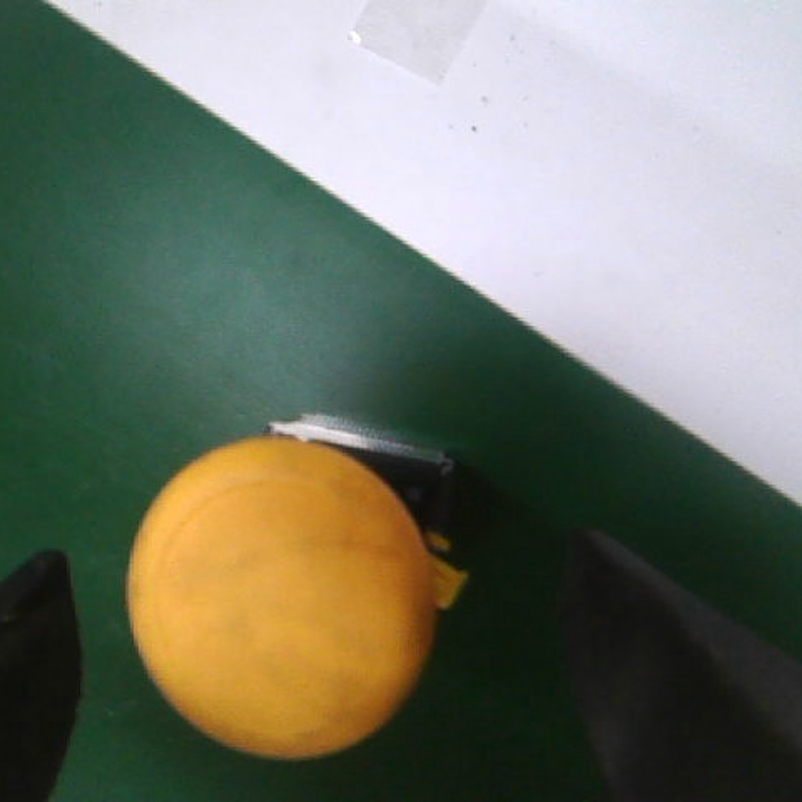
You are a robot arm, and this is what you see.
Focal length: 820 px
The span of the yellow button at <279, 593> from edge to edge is 4.0 cm.
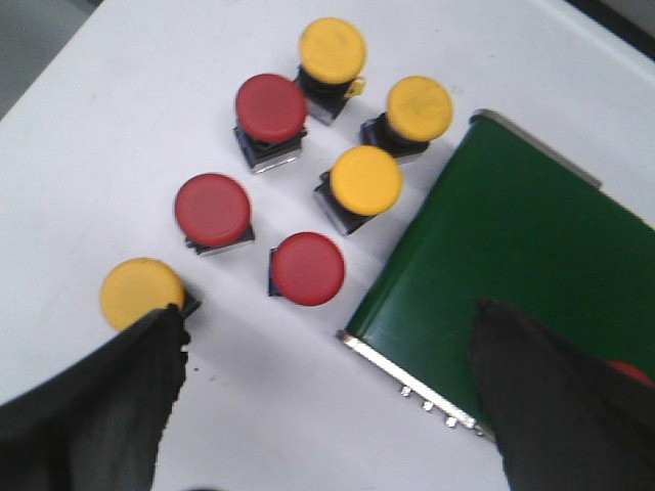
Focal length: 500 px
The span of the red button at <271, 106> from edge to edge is 3.7 cm.
